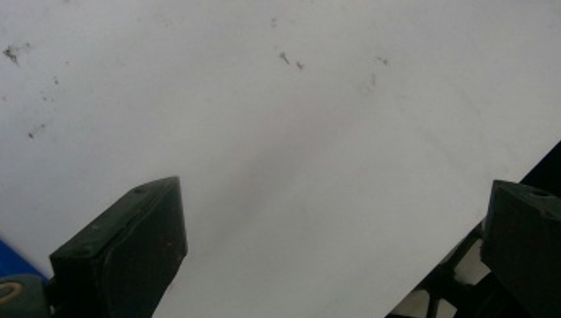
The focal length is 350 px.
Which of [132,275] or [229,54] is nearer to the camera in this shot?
[132,275]

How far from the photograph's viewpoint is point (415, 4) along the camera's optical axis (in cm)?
25.5

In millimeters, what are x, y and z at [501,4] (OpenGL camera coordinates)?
(171, 120, -266)

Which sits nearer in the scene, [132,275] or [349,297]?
[132,275]

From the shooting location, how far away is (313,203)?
24.1cm

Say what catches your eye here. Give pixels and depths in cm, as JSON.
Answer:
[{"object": "white sheet", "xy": [278, 138], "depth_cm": 24.0}]

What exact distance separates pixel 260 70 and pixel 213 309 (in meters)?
0.16

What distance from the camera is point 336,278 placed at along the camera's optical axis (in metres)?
0.24

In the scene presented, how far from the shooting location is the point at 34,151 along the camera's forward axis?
219 millimetres

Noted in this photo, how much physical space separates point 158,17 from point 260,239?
0.517 feet

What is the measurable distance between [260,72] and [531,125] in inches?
8.33

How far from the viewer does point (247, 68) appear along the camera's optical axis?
0.24m

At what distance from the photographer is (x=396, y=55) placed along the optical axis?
25.2 cm

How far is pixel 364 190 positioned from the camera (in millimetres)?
245

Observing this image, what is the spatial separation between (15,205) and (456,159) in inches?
11.52

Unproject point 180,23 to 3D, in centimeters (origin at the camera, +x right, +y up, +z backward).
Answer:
(-6.4, 8.7, -23.2)

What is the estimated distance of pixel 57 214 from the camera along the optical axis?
220mm

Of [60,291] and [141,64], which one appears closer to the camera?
[60,291]
